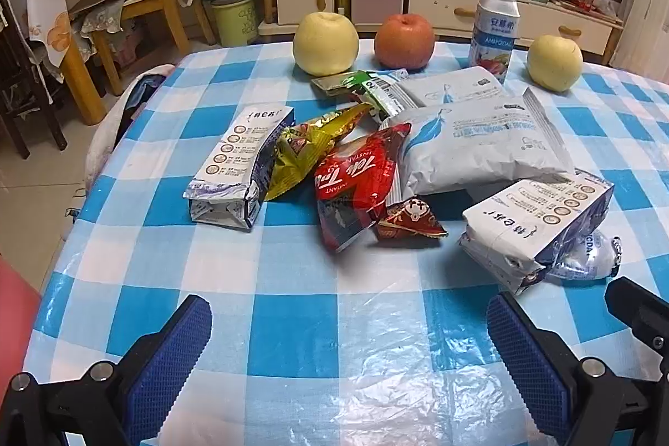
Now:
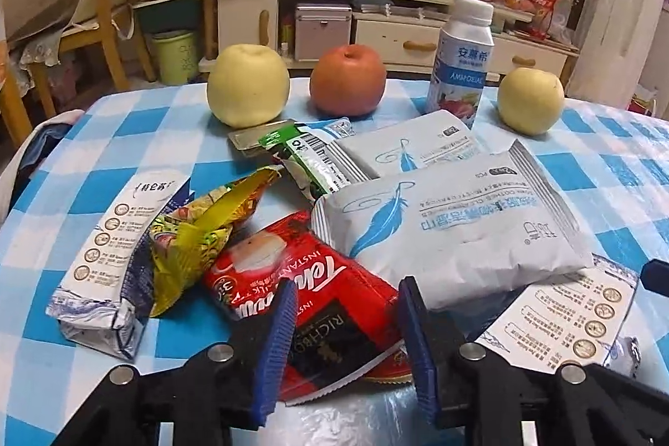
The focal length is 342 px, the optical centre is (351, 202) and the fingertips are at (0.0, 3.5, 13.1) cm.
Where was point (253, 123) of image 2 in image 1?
[330, 73]
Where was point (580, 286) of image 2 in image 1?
[564, 183]
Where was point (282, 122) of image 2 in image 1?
[353, 72]
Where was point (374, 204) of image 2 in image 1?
[423, 120]
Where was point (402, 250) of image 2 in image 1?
[439, 147]
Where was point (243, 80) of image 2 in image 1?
[323, 40]
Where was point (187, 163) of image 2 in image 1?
[279, 101]
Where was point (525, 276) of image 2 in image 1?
[520, 170]
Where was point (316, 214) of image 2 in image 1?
[384, 128]
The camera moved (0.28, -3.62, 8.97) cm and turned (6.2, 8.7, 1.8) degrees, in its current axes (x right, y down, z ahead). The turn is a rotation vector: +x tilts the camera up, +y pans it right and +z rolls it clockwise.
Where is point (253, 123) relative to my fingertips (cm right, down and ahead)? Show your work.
In image 1: (330, 73)
Lens distortion: too large to triangulate
Estimated depth ~ 29.2 cm
Right of the camera ~ -8.8 cm
Down from the camera ~ -7.0 cm
Offset = (right, down, depth) - fingertips = (-8.8, -7.0, 29.2) - (0.0, 3.5, 13.1) = (-8.8, -10.5, 16.1) cm
If I closed now, would that point be between the fingertips? no
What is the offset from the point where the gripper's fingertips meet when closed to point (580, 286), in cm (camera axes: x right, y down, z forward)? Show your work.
In image 1: (564, 183)
Lens distortion: large, but it has little effect on this depth
Without the rotation = (564, 183) rotated by (-6.2, -8.7, -1.8) degrees = (497, 215)
Disparity in x = 497 - 580 = -83 px
Pixels from centre = 497 - 351 = 146 px
Depth = (focal length * move right - pixels from centre * move ahead) / disparity = (342 * 0.28 - 146 * 8.97) / (-83) = (95.76 - 1309.62) / (-83) = -1213.86 / (-83) = 14.6 cm
Right of the camera ~ 12.0 cm
Down from the camera ~ 4.4 cm
Offset = (right, down, depth) - fingertips = (12.0, 4.4, 14.6) - (0.0, 3.5, 13.1) = (12.0, 0.9, 1.5) cm
If I closed now, would that point be between the fingertips? no
